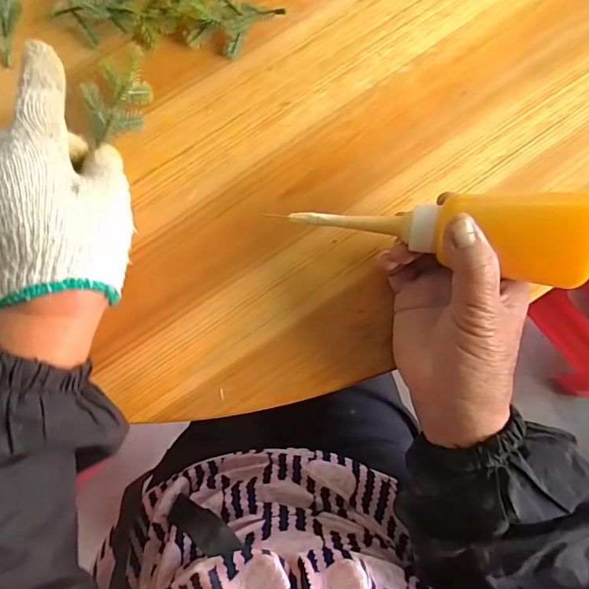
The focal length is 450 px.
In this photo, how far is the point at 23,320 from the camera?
0.26m

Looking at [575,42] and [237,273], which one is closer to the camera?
[237,273]

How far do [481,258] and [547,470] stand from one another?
0.15m

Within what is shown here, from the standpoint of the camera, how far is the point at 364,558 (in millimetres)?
329

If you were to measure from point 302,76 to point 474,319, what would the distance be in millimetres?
235

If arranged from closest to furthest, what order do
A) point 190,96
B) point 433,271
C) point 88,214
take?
point 88,214 → point 433,271 → point 190,96

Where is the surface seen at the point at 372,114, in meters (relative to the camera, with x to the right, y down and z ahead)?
(0.061, -0.140, 0.358)

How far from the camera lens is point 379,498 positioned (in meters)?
0.39

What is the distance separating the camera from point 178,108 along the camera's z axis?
1.158 ft

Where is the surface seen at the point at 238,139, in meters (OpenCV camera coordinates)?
(-0.043, -0.119, 0.354)

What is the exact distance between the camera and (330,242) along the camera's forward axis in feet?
1.12

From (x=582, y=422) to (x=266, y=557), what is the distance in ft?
3.82

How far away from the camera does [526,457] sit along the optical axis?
0.915ft

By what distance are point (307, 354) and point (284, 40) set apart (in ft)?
0.81

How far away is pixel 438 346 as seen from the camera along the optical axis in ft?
0.91

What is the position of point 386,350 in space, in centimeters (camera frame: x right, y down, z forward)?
(6.6, 4.1, 32.4)

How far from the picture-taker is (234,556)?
0.30m

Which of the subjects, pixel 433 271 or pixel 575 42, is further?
pixel 575 42

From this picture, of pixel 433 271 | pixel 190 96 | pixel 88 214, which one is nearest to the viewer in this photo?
pixel 88 214

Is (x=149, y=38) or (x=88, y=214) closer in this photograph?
(x=88, y=214)

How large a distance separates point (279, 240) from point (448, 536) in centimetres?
23.5

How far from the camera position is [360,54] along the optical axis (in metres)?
0.37

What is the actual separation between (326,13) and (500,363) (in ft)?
0.99
